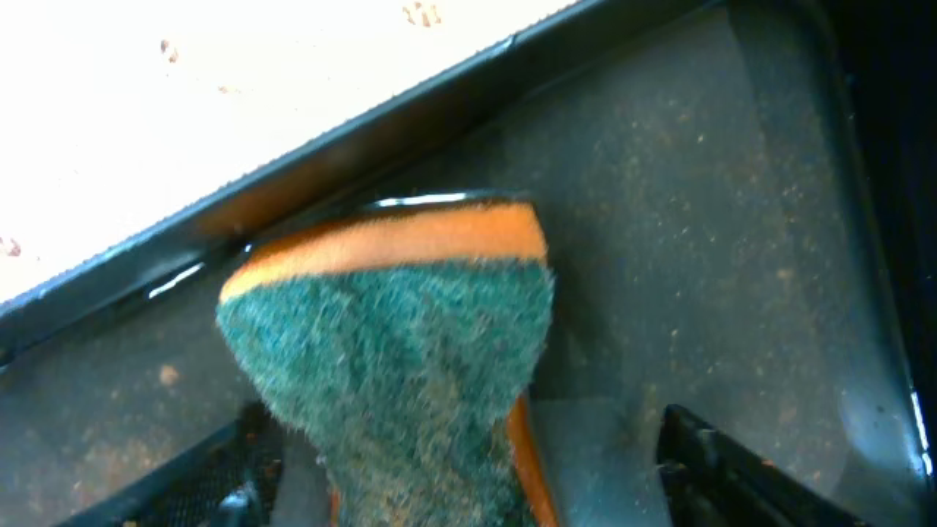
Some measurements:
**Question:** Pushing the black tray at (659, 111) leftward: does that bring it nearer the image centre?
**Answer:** Yes.

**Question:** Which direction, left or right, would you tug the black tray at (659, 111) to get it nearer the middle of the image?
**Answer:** Left.

